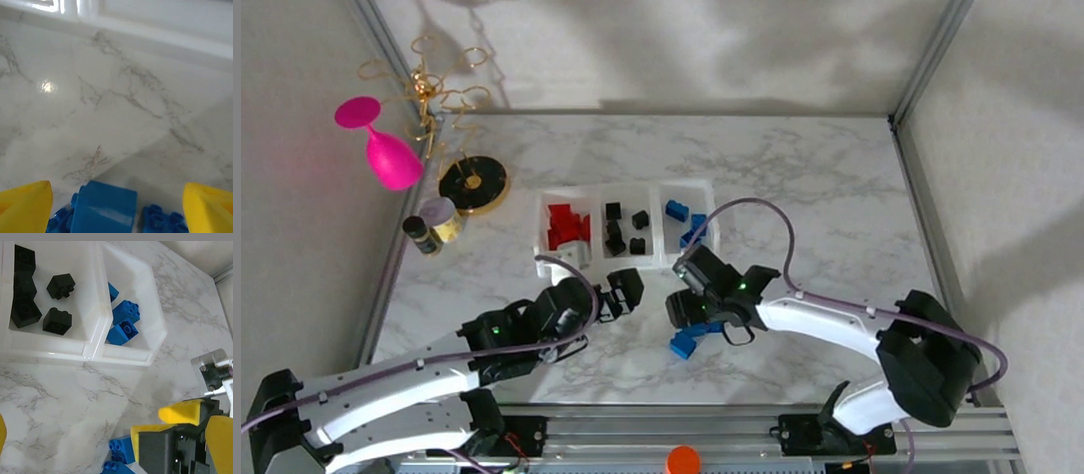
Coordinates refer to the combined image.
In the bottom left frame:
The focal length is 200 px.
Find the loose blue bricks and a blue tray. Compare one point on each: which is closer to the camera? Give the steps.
Loose blue bricks: at (124, 452), depth ~ 26.0 cm
Blue tray: at (152, 338), depth ~ 33.7 cm
Comparison: 26.0 < 33.7
Closer to the camera: loose blue bricks
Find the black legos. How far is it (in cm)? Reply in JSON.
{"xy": [27, 311], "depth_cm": 25.7}
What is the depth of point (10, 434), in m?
0.224
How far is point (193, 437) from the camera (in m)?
0.167
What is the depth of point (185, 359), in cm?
46.6
